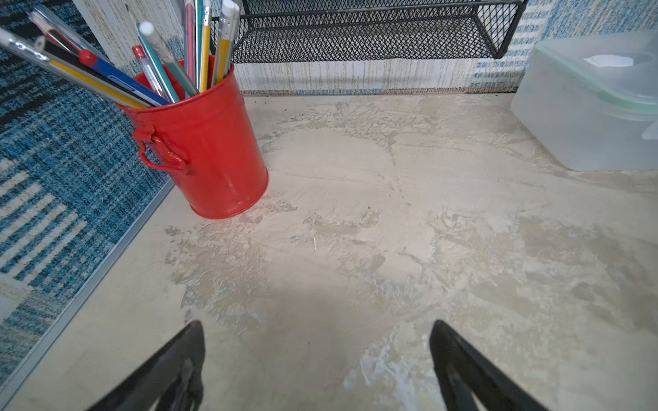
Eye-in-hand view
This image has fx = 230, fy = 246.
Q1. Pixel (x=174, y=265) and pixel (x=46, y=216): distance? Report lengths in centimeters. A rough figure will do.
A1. I'd say 13 cm.

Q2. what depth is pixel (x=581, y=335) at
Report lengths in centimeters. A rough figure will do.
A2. 14 cm or so.

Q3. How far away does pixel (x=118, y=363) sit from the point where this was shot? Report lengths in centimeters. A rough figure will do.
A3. 16 cm.

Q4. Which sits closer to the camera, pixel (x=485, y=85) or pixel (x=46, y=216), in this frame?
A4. Pixel (x=46, y=216) is the nearer one.

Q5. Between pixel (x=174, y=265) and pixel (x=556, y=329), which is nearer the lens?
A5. pixel (x=556, y=329)

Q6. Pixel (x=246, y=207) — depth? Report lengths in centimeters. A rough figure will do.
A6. The depth is 24 cm.

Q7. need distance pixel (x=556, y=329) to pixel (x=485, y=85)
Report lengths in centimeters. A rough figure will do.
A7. Close to 33 cm.

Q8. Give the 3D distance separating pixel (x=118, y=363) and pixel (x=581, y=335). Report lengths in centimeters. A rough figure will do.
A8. My estimate is 30 cm.

